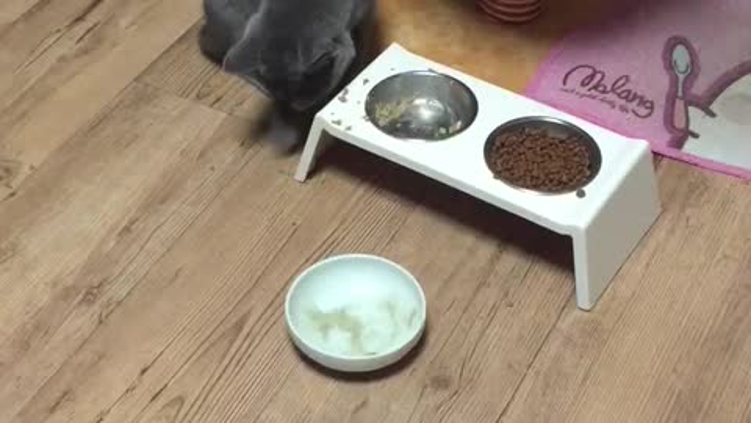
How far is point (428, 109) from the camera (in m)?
1.492
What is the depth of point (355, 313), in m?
1.325
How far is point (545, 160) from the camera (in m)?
1.396
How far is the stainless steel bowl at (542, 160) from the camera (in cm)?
143.7
